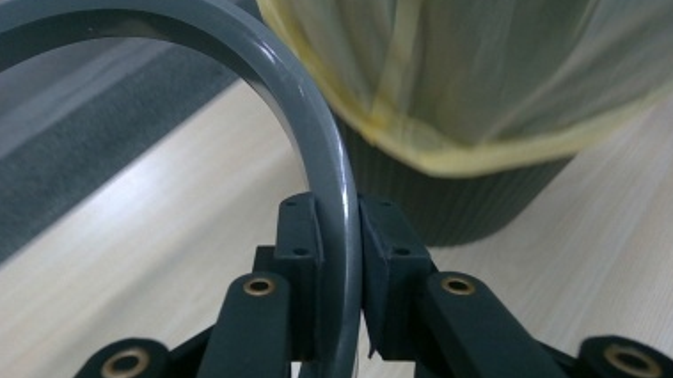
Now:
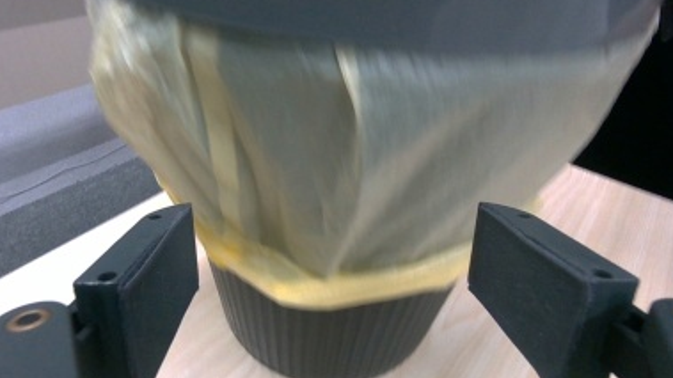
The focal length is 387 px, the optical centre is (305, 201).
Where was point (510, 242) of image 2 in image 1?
on the gripper
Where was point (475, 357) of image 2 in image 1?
[577, 219]
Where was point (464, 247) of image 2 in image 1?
[615, 112]
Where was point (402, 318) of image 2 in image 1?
[524, 185]
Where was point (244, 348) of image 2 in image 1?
hidden
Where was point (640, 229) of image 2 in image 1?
out of view
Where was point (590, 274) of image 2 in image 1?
on the gripper
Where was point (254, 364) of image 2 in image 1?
hidden
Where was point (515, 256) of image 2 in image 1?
on the gripper
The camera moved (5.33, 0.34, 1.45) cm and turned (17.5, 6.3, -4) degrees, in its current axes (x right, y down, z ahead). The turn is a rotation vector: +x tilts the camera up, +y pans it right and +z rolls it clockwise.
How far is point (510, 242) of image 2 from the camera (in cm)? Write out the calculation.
In image 1: it moves with the camera, so can't triangulate
Estimated depth ≈ 8.3 cm
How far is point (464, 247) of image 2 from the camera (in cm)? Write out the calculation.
In image 1: (615, 112)
Lens distortion: small
Corrected for the turn = (615, 112) rotated by (-17.5, -6.3, 4) degrees = (548, 252)
Shift in x = 548 - 464 = 84 px
Pixels from centre = 548 - 305 = 243 px
Depth = (focal length * move right - pixels from centre * move ahead) / shift = (387 * 5.33 - 243 * 1.45) / 84 = (2062.71 - 352.35) / 84 = 1710.36 / 84 = 20.4 cm
